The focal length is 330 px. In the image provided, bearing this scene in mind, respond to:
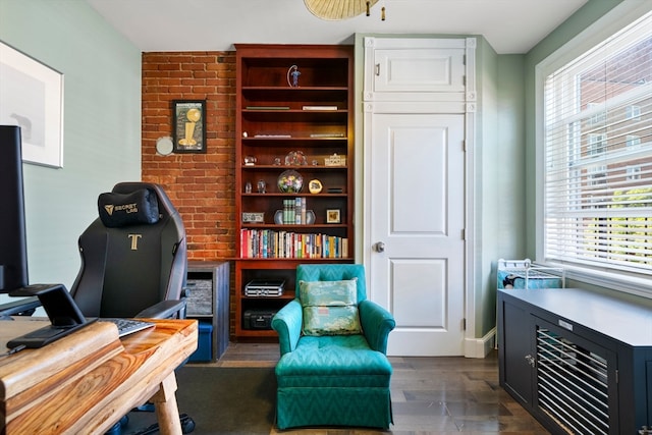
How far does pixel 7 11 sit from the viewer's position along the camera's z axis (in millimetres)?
1755

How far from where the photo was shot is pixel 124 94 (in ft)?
9.37

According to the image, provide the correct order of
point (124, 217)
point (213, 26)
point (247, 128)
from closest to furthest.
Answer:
point (124, 217)
point (213, 26)
point (247, 128)

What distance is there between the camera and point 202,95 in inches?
122

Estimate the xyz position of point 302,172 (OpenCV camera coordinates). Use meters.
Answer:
(-0.23, -0.43, 3.15)

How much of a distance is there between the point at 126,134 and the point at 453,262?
3056 millimetres

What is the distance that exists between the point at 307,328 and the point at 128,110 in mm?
2462

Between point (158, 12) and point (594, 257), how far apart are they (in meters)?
3.69

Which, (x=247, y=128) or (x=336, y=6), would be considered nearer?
(x=336, y=6)

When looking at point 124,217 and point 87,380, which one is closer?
point 87,380

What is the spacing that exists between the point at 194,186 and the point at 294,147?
1033mm

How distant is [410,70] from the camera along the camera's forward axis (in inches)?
110

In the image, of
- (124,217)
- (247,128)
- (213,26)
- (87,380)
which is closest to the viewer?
(87,380)

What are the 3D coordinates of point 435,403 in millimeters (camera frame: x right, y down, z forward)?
(691, 1176, 2061)

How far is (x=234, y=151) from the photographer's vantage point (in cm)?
311

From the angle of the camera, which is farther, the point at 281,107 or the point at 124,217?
the point at 281,107

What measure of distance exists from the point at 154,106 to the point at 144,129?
24cm

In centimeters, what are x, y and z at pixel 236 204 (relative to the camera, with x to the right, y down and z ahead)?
(-81, -12, 297)

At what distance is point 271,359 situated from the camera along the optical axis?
269 centimetres

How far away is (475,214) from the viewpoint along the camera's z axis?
278 cm

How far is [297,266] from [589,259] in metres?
2.15

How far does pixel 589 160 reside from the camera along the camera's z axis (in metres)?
2.36

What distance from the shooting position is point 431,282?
2.78 m
